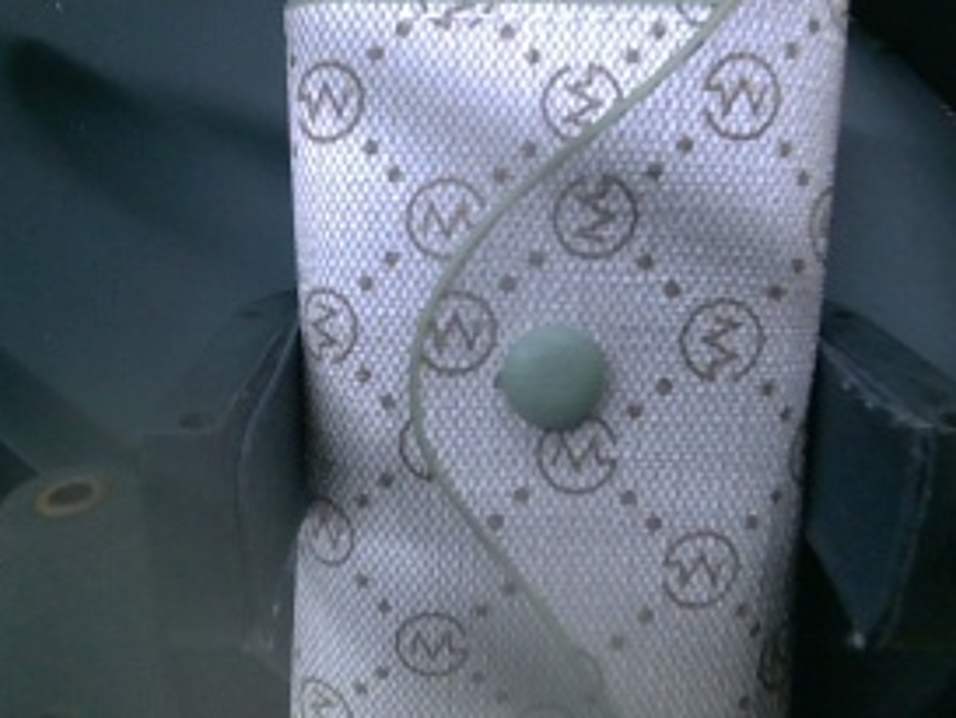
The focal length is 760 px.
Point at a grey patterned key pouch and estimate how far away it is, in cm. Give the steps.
Position in the image: (565, 138)
Opposite edges: (302, 316), (817, 316)
Span in pixels = 817 - 302 = 515 px
True span ≈ 5.4 cm
Depth = focal length × true span / span in pixels = 760 × 5.4 / 515 = 8.0 cm
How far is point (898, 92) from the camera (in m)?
0.111
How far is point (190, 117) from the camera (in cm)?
16.6
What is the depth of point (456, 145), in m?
0.075
